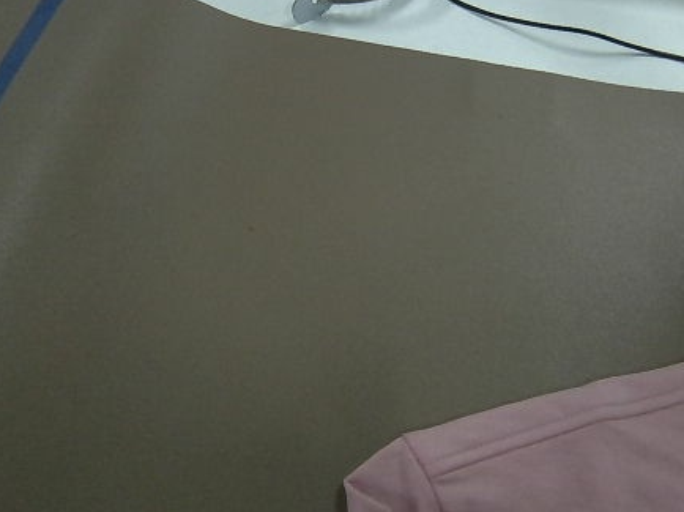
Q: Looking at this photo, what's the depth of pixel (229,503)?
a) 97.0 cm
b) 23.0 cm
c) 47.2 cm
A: b
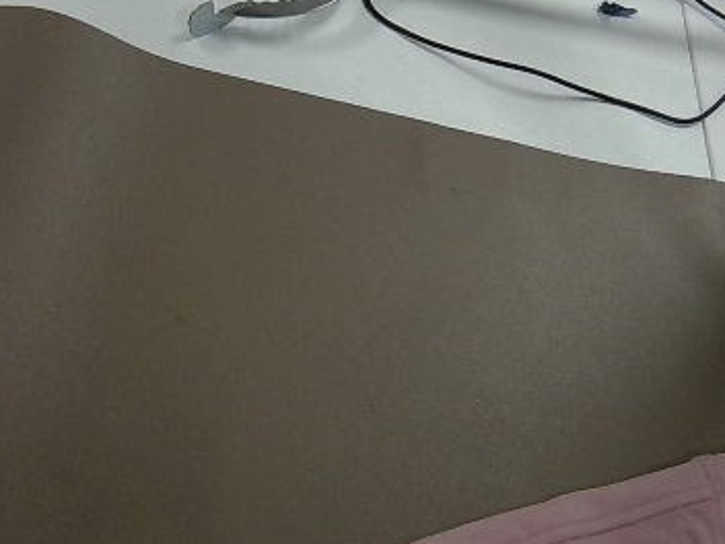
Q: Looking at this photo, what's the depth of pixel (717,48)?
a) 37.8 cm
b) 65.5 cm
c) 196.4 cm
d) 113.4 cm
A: b
